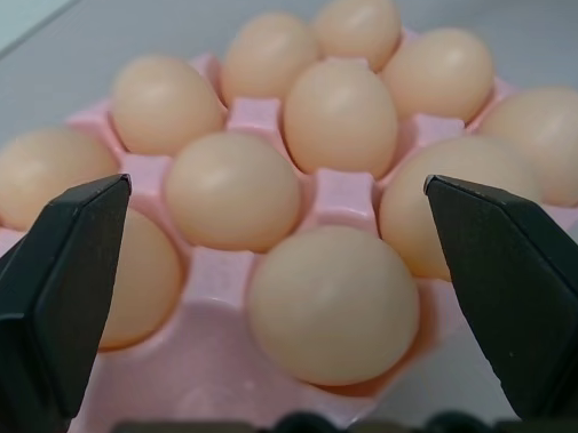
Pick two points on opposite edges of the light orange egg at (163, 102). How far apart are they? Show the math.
Actual span ≈ 3.6 cm
Opposite edges: (116, 128), (204, 80)
Span in pixels = √((204 - 116)² + (128 - 80)²) = 100 px
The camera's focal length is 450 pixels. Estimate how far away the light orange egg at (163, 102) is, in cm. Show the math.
Depth = focal length · actual span / span in pixels = 450 · 3.6 / 100 = 16.2 cm
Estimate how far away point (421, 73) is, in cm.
16.1
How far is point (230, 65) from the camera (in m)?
0.173
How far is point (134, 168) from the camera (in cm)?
14.4
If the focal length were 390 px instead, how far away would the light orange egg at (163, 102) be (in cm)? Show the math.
Depth = focal length · actual span / span in pixels = 390 · 3.6 / 100 = 14.0 cm
